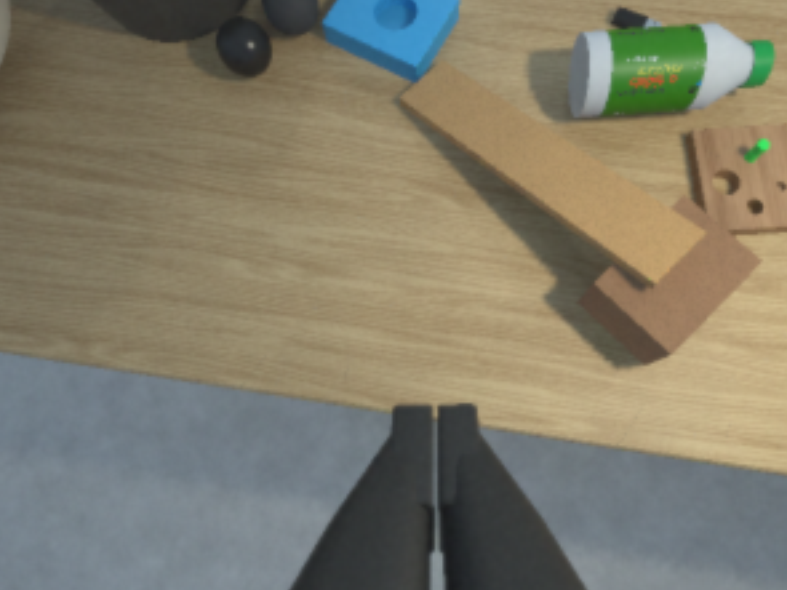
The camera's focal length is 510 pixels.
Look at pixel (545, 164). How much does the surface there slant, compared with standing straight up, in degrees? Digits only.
78
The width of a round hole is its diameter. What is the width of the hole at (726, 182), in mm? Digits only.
20
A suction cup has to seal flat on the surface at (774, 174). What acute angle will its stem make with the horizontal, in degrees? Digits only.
88
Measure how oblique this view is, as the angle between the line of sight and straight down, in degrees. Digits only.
18
